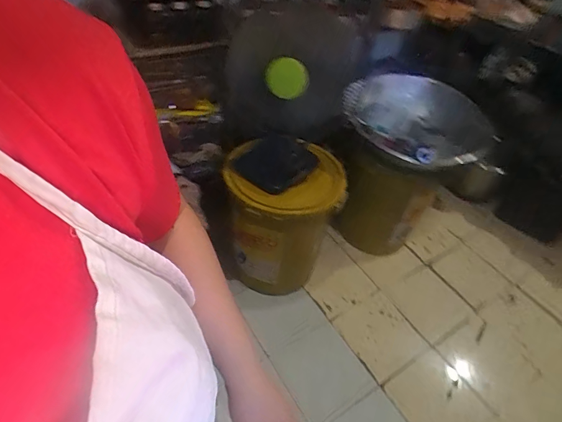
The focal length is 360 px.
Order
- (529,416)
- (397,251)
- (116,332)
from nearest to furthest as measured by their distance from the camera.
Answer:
(116,332), (529,416), (397,251)

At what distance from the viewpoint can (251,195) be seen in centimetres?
122.5

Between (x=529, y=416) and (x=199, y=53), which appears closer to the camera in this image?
(x=199, y=53)

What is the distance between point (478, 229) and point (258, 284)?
163.0cm

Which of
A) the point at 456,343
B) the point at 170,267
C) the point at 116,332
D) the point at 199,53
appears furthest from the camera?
the point at 456,343

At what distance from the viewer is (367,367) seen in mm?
1459

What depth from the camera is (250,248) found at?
1431 mm

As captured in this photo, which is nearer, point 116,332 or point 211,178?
point 116,332

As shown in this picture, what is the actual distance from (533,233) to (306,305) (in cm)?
178.3

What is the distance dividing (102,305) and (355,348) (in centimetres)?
150.8

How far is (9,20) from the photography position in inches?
6.69

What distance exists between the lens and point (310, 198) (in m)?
1.41

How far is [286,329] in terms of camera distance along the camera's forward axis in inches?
59.78

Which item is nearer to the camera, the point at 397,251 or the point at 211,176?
the point at 211,176

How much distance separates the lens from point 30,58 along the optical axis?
0.17 metres

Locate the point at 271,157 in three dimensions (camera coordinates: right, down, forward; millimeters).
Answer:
(-39, -220, 1484)

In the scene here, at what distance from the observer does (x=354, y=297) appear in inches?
65.35

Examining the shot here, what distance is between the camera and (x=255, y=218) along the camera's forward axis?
1.27m

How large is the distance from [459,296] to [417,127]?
872 mm

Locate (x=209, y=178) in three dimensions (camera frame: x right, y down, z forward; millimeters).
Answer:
(-289, -129, 1460)

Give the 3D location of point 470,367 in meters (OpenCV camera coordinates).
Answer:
(0.856, 0.707, 1.640)

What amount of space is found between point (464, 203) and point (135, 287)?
8.026ft

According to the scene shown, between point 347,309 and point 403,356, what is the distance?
29.6 cm
